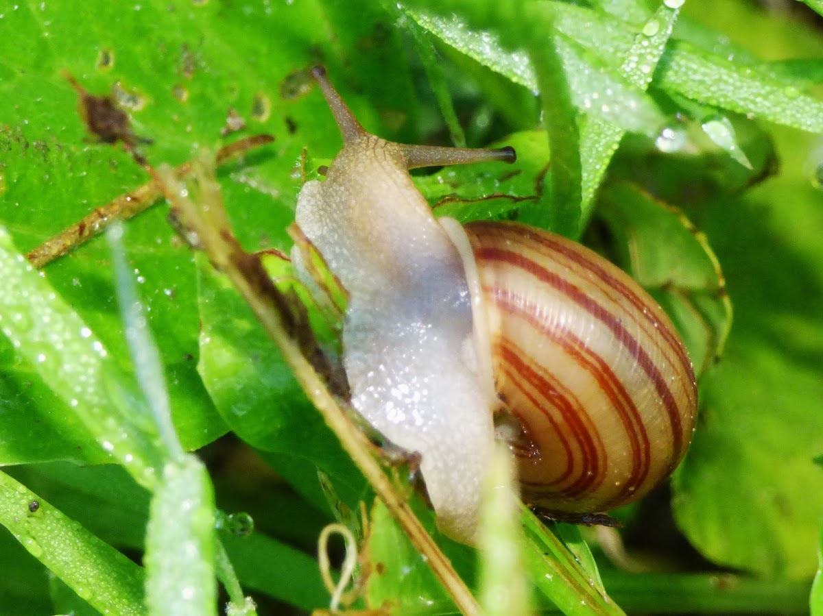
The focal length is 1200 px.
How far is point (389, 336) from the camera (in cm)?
7.5
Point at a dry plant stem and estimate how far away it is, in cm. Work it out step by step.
Location: (127, 206)
Endpoints: (29, 258), (268, 135)
Size in pixels = √((268 - 29)² + (258 - 135)²) = 269 px
Physical size ≈ 1.8 cm
Depth = focal length × physical size / size in pixels = 1200 × 1.8 / 269 = 8.0 cm
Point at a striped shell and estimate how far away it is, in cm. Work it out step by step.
Location: (581, 370)
Endpoints: (517, 225), (635, 498)
Size in pixels = √((635 - 517)² + (498 - 225)²) = 297 px
Physical size ≈ 1.8 cm
Depth = focal length × physical size / size in pixels = 1200 × 1.8 / 297 = 7.3 cm
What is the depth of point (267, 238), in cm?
8.6
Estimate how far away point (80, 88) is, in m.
0.083
